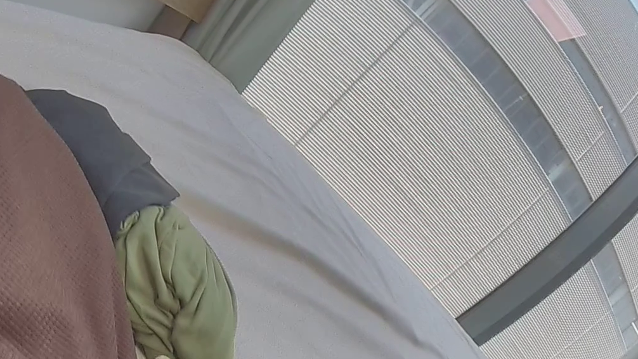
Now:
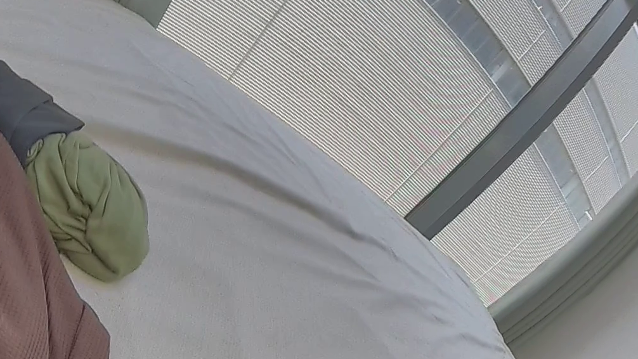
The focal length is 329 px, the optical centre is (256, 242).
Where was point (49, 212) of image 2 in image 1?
[133, 299]
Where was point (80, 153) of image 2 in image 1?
[178, 235]
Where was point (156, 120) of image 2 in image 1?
[242, 195]
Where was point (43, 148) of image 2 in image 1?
[138, 222]
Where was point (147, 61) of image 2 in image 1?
[234, 128]
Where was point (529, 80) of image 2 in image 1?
[589, 186]
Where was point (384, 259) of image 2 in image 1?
out of view
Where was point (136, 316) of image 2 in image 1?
out of view
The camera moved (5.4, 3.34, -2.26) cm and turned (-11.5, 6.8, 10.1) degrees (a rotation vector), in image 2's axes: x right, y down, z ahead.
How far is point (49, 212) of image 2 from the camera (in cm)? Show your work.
Same point in image 1: (133, 299)
Lens distortion: too large to triangulate
Depth ≈ 21.0 cm
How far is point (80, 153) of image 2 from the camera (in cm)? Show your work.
Same point in image 1: (178, 235)
Lens distortion: too large to triangulate
Depth ≈ 23.6 cm
